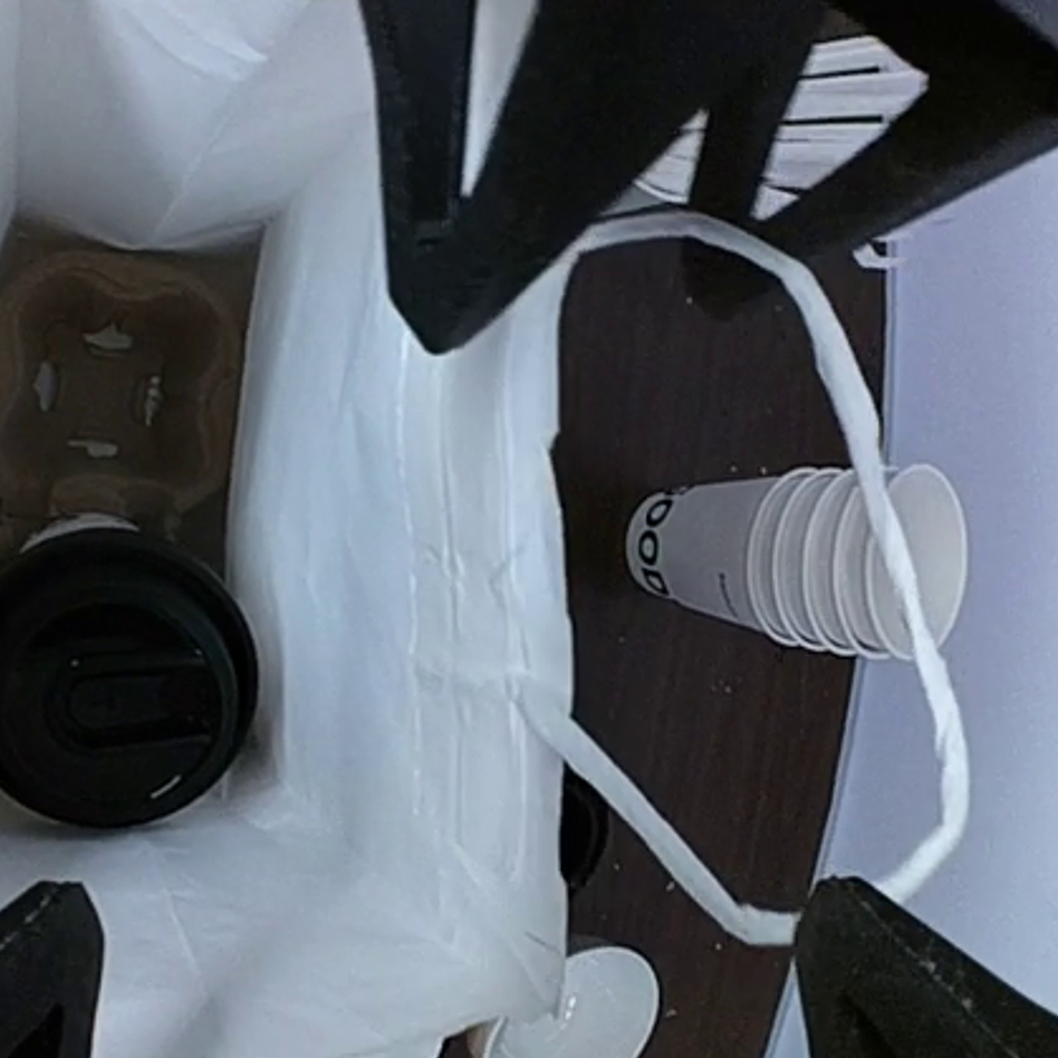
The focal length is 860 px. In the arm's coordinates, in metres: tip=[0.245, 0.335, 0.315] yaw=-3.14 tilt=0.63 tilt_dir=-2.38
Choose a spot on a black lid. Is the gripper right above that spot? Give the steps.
Black lid: at (107, 655)
Where the gripper would land: (195, 700)
Offset right in the image ≈ -0.024 m
Offset up in the image ≈ 0.014 m
Image right, in the arm's axes = (cos(yaw), sin(yaw)) = (cos(-3.14), sin(-3.14)) = (-1.000, -0.002)
Image up, in the arm's axes = (-sin(yaw), cos(yaw)) = (0.002, -1.000)
Move = offset right * image right + offset up * image up = -0.024 * (-1.000, -0.002) + 0.014 * (0.002, -1.000) = (0.024, -0.014) m
Target = tip + move = (0.245, 0.335) + (0.024, -0.014) = (0.269, 0.321) m
Length of the move = sqrt(0.024^2 + (-0.014)^2) = 0.028 m
Lined up (within 0.02 m)? 0.028 >= 0.02, so no
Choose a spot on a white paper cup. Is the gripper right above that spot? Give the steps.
White paper cup: at (566, 1054)
Where the gripper would land: (195, 700)
Offset right in the image ≈ 0.218 m
Offset up in the image ≈ -0.278 m
Image right, in the arm's axes = (cos(yaw), sin(yaw)) = (cos(-3.14), sin(-3.14)) = (-1.000, -0.002)
Image up, in the arm's axes = (-sin(yaw), cos(yaw)) = (0.002, -1.000)
Move = offset right * image right + offset up * image up = 0.218 * (-1.000, -0.002) + (-0.278) * (0.002, -1.000) = (-0.219, 0.278) m
Target = tip + move = (0.245, 0.335) + (-0.219, 0.278) = (0.026, 0.613) m
Length of the move = sqrt((-0.219)^2 + 0.278^2) = 0.354 m
Lined up (within 0.02 m)? 0.354 >= 0.02, so no
